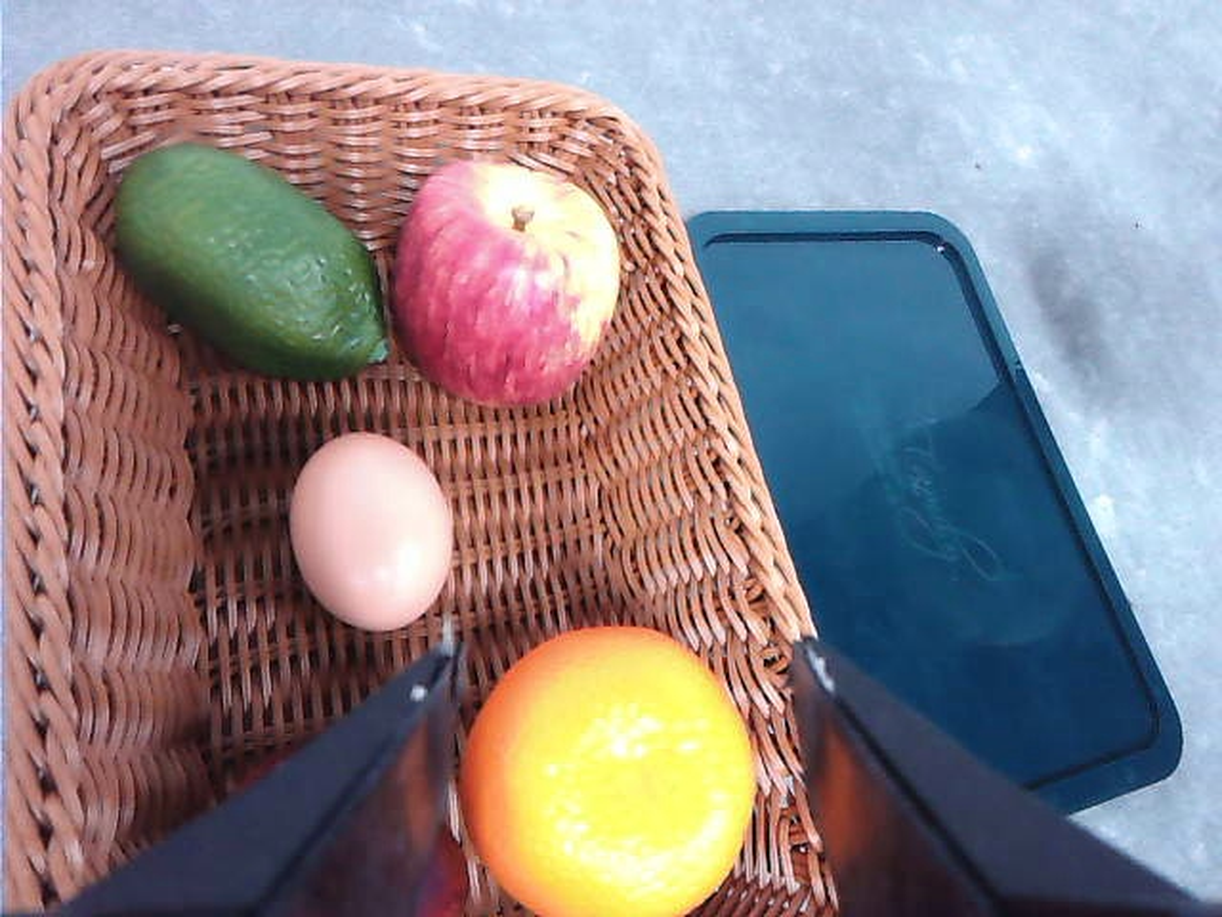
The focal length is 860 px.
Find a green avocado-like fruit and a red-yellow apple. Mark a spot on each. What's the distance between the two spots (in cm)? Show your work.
Green avocado-like fruit: pixel (249, 256), depth ~ 24.6 cm
Red-yellow apple: pixel (506, 277), depth ~ 25.1 cm
Gap across the image ~ 7.2 cm
Depth gap = 25.1 - 24.6 = 0.5 cm
Distance = sqrt(gap across the image**2 + depth gap**2) = sqrt(7.2**2 + 0.5**2) = 7.2 cm
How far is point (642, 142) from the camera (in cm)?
31.4
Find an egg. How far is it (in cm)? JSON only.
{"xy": [369, 532], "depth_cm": 23.8}
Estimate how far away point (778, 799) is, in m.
0.25
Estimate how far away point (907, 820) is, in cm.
8.4
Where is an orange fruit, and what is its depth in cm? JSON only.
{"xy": [608, 774], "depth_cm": 21.2}
